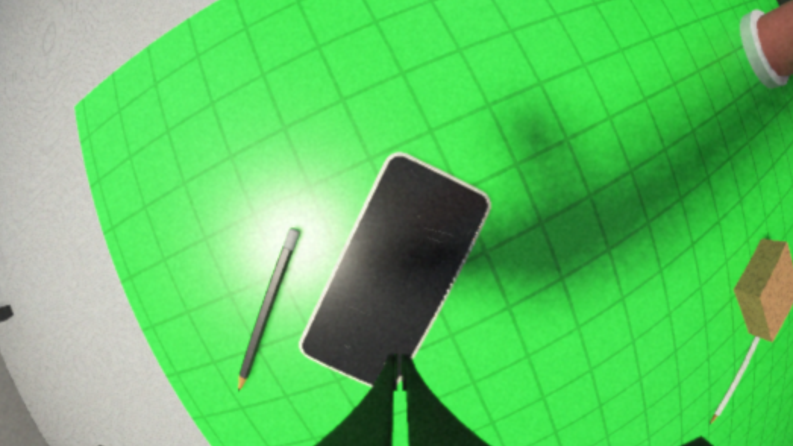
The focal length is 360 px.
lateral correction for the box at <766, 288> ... 13.2in right
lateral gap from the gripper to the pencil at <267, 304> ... 3.4in left
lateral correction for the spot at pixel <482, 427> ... 2.6in right
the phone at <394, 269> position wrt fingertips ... 0.1in left, 0.5in up, 3.6in forward
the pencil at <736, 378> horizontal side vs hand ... Right
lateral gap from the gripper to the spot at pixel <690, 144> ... 9.7in right
